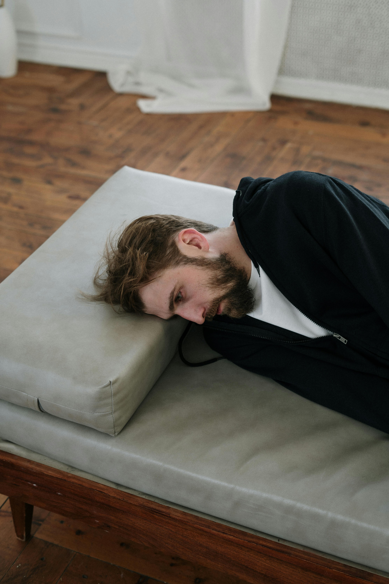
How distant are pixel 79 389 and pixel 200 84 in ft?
9.14

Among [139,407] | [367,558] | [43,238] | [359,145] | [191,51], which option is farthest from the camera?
[191,51]

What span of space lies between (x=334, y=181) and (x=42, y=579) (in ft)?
3.96

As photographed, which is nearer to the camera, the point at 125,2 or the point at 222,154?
the point at 222,154

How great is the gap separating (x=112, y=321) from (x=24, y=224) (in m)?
1.38

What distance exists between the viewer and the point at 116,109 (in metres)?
3.34

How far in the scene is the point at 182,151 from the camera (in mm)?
2877

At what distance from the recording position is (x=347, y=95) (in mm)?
3242

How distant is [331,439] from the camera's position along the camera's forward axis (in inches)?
44.9

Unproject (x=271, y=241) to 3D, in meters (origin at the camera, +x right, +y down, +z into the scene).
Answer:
(0.19, -0.12, 1.28)

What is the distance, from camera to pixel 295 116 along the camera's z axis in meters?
3.17

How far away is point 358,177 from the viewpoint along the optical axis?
2.58 meters

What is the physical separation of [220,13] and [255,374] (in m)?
2.62

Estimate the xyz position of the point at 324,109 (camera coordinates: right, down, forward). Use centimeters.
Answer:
(80, -111, 323)

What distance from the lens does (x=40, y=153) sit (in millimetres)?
2926

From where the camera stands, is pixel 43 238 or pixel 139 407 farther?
pixel 43 238

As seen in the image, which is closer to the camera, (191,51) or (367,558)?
(367,558)

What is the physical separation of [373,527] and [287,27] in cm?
295

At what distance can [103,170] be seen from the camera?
275 cm

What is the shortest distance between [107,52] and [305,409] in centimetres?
328

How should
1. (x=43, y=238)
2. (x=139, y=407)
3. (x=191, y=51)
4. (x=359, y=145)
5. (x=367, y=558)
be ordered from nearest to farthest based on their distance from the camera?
1. (x=367, y=558)
2. (x=139, y=407)
3. (x=43, y=238)
4. (x=359, y=145)
5. (x=191, y=51)

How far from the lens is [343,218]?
1186 mm

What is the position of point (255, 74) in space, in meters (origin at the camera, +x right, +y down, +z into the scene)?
(0.37, -1.31, 3.18)
